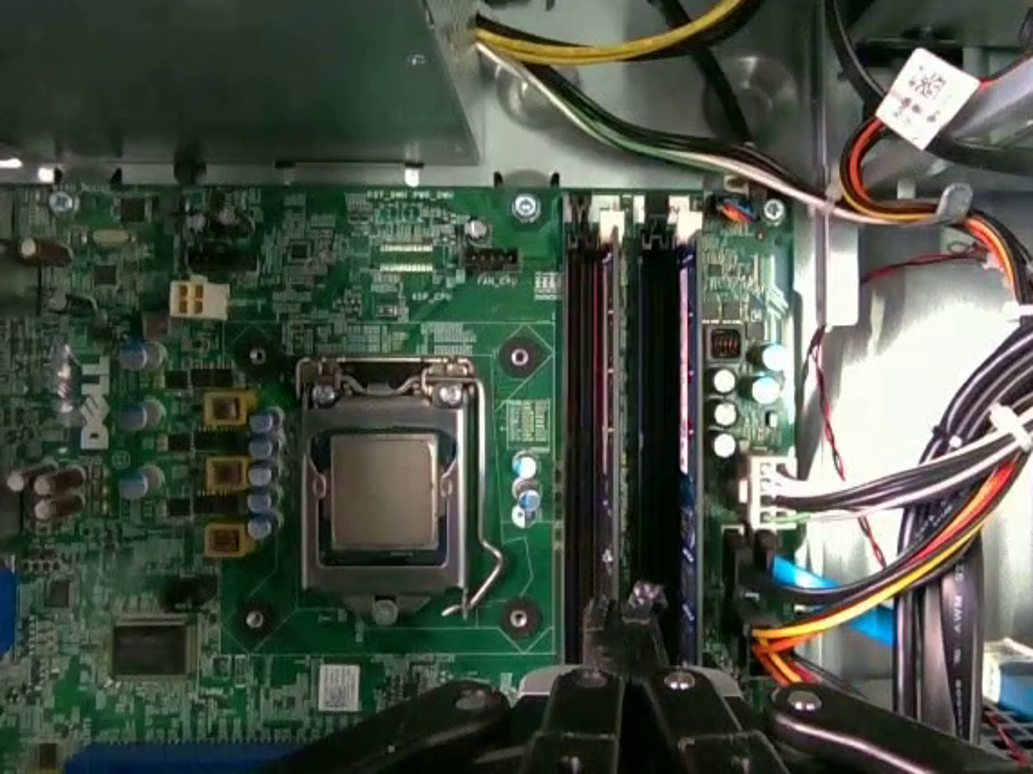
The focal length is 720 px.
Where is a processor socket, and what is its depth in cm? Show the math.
Location: (384, 496)
Endpoints: (385, 433), (385, 550)
Apparent size = 550 - 433 = 117 px
Physical size ≈ 3.3 cm
Depth = focal length * physical size / apparent size = 720 * 3.3 / 117 = 20.3 cm
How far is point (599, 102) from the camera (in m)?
0.220
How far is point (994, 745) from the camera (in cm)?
17.5
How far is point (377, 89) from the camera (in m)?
0.157
